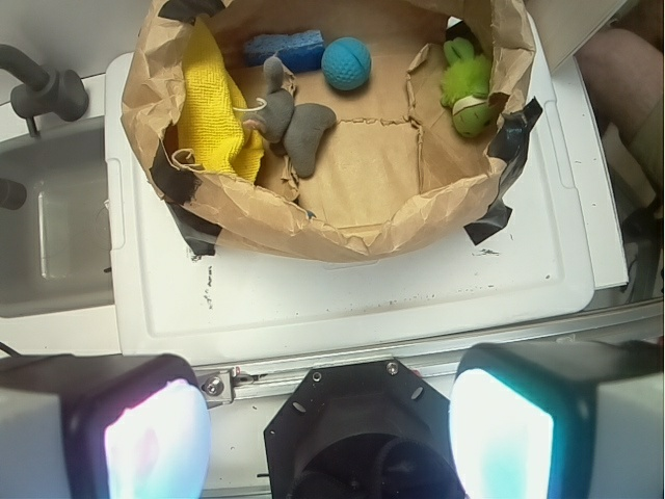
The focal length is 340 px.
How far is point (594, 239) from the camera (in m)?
0.287
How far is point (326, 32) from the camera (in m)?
0.301
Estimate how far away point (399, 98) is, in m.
0.299
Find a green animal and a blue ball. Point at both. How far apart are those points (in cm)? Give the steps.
Green animal: at (468, 85), depth ≈ 26.6 cm
Blue ball: at (345, 62), depth ≈ 26.8 cm
Difference across the image ≈ 10.0 cm
Depth difference = 26.8 - 26.6 = 0.2 cm
Distance = √(difference across the image² + depth difference²) = √(10.0² + 0.2²) = 10.0 cm
